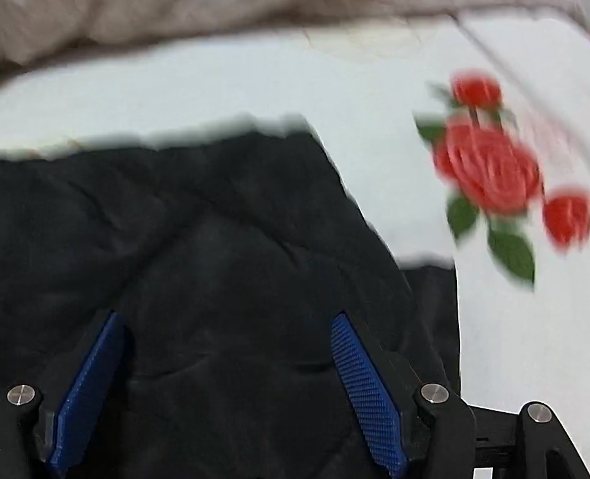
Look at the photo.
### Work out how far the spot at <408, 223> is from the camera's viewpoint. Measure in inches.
That's 9.2 in.

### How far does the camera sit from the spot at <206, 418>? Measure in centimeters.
10.9 cm, roughly.

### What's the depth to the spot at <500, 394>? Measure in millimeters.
The camera is 171 mm from the spot at <500, 394>.

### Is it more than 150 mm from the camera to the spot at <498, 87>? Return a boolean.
true

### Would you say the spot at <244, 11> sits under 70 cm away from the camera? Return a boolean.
true

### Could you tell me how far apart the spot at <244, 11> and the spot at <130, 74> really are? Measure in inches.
approx 5.4 in

